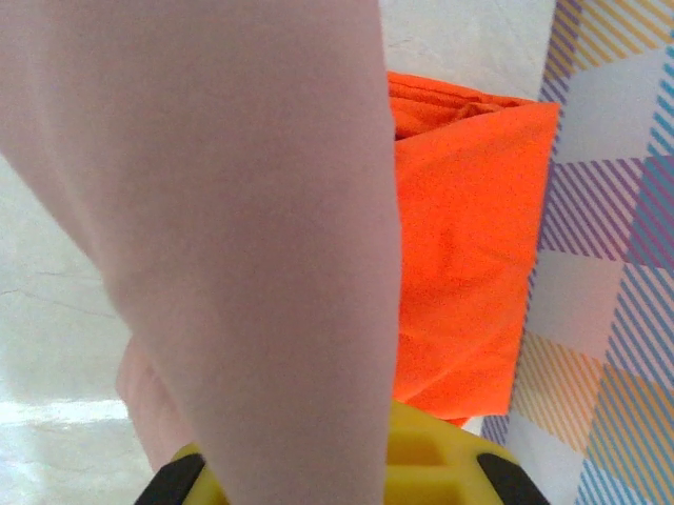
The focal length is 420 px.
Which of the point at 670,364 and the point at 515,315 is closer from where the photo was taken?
the point at 670,364

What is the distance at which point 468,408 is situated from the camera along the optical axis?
1.213 ft

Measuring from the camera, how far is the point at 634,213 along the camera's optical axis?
0.339m

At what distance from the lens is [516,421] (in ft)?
1.430

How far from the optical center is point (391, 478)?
0.194 ft

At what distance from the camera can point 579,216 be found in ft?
1.267

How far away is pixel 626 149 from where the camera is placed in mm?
350

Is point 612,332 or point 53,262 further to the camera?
point 612,332

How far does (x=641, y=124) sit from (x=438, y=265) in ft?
0.679

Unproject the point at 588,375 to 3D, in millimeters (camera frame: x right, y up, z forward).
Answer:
(229, -108, 366)

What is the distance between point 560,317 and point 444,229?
16.9cm

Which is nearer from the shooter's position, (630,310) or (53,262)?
(53,262)

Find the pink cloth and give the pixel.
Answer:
[242,242]

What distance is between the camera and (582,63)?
395 millimetres

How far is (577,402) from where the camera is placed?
37.3cm

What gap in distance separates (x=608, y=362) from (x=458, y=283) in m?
0.150

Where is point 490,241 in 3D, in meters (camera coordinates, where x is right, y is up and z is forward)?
(0.132, 0.010, 0.345)

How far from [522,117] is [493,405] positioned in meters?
0.255
